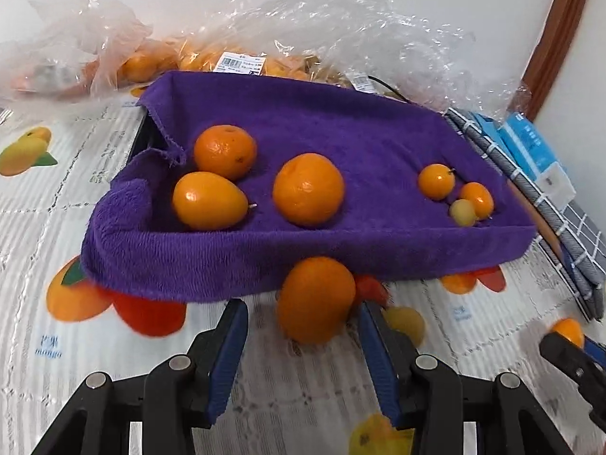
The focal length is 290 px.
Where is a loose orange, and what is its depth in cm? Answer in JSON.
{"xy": [315, 299], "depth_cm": 11.8}
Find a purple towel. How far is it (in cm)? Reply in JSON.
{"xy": [355, 129], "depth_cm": 29.7}
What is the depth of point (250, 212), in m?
0.177
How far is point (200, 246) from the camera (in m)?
0.115
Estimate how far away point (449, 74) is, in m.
0.418
